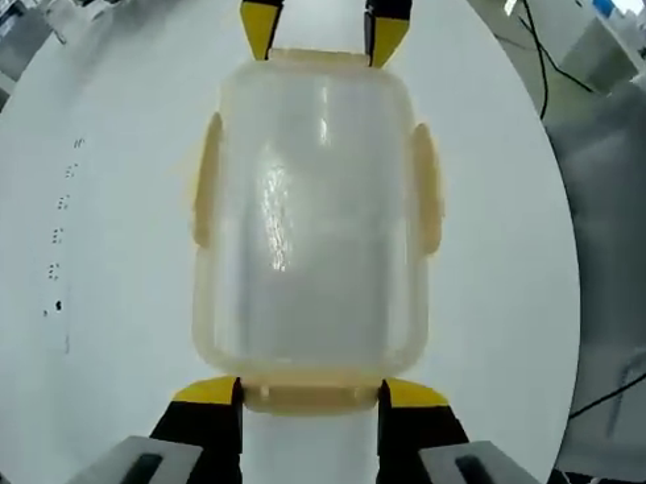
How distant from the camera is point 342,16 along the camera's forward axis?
285 millimetres

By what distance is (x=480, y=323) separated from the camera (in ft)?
0.673

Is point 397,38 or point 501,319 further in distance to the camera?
point 501,319

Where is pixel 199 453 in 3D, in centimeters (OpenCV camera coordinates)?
(-3.2, 5.5, 5.2)

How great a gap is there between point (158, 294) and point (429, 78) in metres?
0.353

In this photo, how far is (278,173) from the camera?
161 millimetres

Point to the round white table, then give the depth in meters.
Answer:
(92,187), 0.233 meters

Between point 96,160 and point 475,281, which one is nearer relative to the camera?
point 475,281

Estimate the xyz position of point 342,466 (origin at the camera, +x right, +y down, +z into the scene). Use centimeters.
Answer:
(1.9, 18.8, 17.9)

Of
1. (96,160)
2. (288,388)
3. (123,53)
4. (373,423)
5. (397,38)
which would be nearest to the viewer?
(288,388)

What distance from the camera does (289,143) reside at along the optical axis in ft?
0.540

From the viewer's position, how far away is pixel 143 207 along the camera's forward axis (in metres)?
0.227

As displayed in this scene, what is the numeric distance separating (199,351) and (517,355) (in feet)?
0.932

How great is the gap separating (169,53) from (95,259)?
0.939ft

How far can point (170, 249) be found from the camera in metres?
0.218

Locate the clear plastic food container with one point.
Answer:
(313, 214)

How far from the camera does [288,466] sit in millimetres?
179

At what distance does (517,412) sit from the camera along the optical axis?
0.606 feet

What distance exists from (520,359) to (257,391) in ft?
0.784
